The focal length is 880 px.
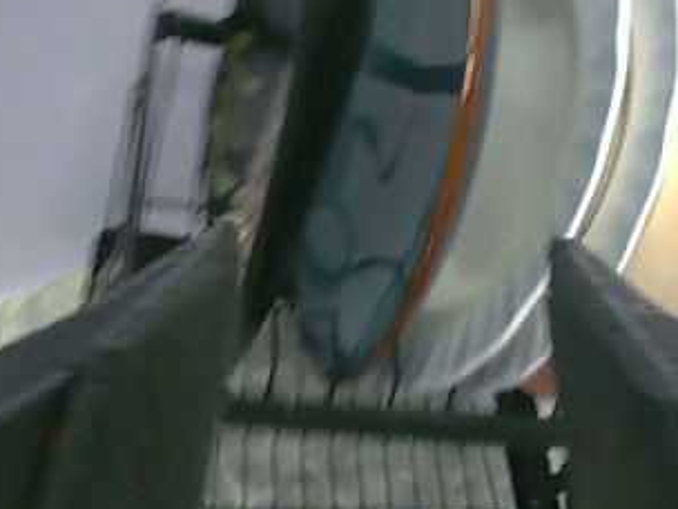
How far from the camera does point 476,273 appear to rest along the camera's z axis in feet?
0.97

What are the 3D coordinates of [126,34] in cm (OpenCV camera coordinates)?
(-11.8, -12.3, 49.0)

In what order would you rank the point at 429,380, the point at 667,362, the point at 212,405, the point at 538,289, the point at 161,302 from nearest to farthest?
the point at 667,362 → the point at 161,302 → the point at 212,405 → the point at 538,289 → the point at 429,380

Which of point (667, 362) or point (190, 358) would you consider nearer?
point (667, 362)

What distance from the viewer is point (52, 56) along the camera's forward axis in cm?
47.4

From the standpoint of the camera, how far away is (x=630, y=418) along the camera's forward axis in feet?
0.28

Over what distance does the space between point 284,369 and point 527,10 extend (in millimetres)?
159

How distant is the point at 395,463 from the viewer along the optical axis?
0.59m

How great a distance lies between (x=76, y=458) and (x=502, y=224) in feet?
0.74

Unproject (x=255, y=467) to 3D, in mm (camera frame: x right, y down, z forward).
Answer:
(-49, 129, 561)

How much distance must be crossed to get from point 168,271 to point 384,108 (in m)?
0.17

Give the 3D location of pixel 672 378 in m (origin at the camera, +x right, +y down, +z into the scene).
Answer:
(0.033, 0.012, 0.085)

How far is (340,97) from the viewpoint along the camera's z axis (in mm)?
244

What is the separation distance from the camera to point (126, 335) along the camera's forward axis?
10.0 cm

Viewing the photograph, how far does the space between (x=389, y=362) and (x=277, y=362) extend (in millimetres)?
40

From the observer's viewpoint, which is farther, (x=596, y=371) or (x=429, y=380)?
(x=429, y=380)

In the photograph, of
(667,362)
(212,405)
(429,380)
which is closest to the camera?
(667,362)

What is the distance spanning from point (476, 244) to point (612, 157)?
0.195ft

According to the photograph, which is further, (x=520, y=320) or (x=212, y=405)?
(x=520, y=320)

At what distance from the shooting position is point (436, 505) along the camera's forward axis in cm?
57.5

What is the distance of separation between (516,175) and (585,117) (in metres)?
0.04

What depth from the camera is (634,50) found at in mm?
261

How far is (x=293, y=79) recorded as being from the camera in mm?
227
